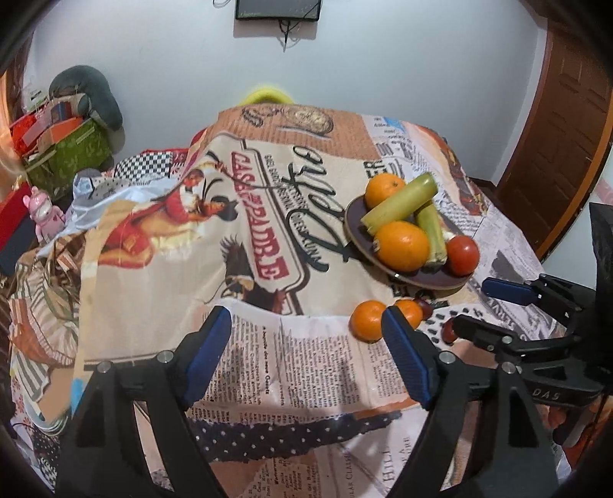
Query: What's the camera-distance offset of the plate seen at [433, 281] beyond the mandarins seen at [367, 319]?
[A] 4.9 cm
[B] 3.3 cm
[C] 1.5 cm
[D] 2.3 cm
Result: A
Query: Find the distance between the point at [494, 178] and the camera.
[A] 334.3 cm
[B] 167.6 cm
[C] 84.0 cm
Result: B
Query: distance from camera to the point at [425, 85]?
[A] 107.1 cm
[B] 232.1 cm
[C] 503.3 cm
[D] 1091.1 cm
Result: A
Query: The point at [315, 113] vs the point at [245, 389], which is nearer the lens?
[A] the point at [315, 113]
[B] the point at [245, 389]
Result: B
